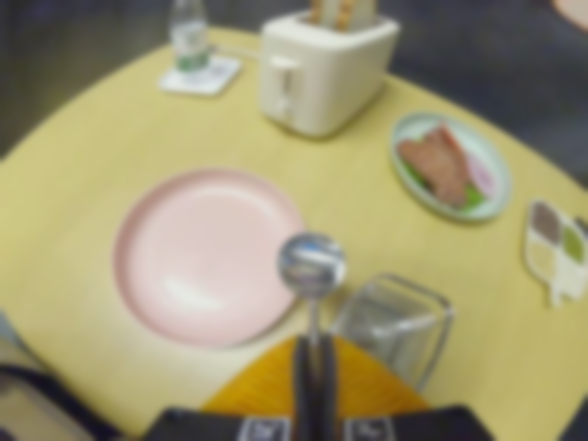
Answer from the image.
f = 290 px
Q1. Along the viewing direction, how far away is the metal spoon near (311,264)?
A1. Looks like 19.2 cm.

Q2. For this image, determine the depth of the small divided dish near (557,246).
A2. I'd say 30.8 cm.

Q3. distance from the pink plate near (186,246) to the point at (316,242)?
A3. That's roughly 17.2 cm.

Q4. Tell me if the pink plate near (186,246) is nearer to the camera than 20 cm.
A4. nope

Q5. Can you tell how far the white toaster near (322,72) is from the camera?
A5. About 29.1 cm.

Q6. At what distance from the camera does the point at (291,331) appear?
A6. 27.6 cm.

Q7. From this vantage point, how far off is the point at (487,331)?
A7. Looks like 27.7 cm.

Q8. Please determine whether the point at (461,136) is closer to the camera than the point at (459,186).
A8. nope

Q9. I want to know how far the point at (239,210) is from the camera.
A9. That's 33.3 cm.

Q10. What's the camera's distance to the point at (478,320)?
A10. 28.5 cm, roughly.

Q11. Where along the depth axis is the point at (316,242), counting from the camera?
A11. Roughly 20.3 cm from the viewpoint.

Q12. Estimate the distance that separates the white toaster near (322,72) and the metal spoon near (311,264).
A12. I'd say 24.6 cm.

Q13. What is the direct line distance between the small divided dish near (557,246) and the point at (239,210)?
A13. Looks like 46.0 cm.

